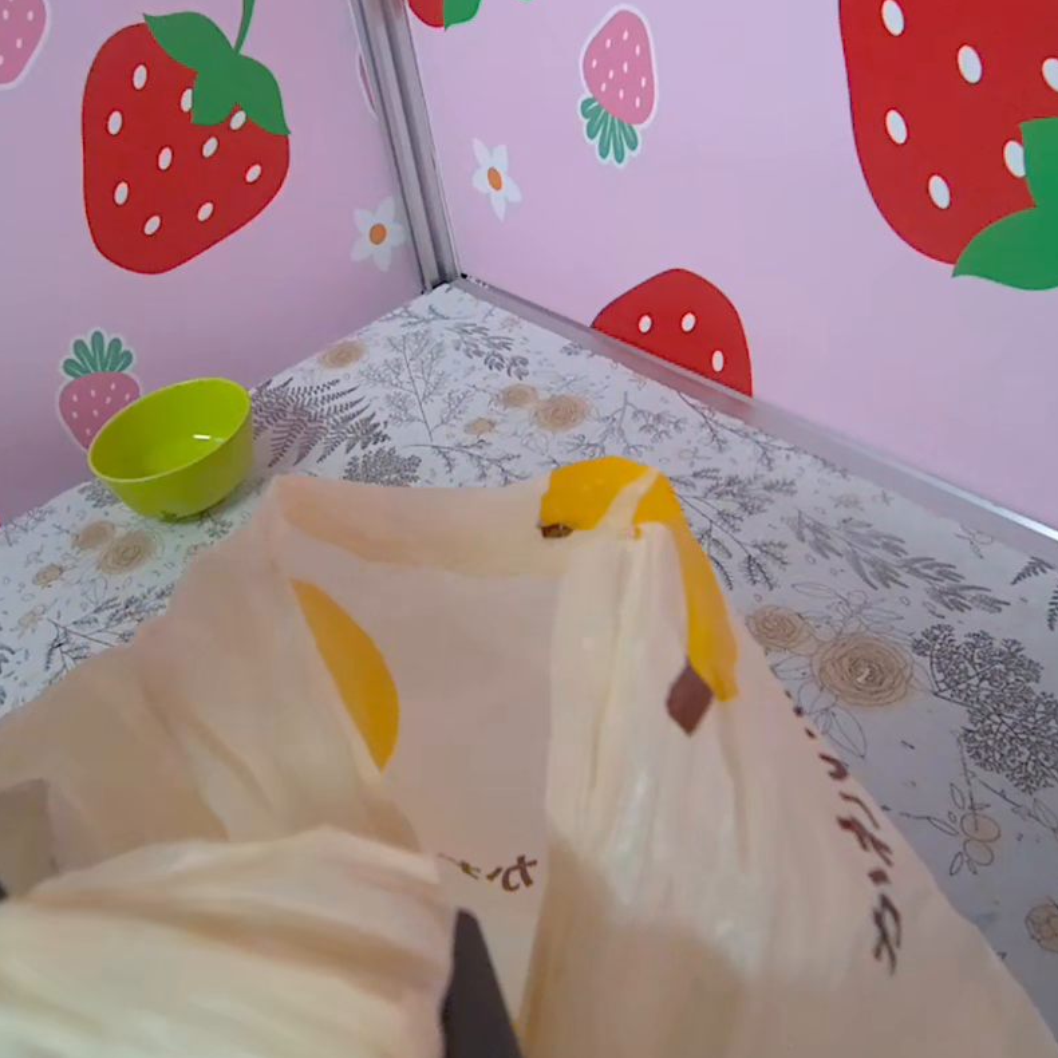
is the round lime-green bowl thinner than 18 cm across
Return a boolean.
true

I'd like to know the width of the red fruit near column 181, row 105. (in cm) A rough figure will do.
16 cm

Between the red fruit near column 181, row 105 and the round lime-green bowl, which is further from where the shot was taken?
the red fruit

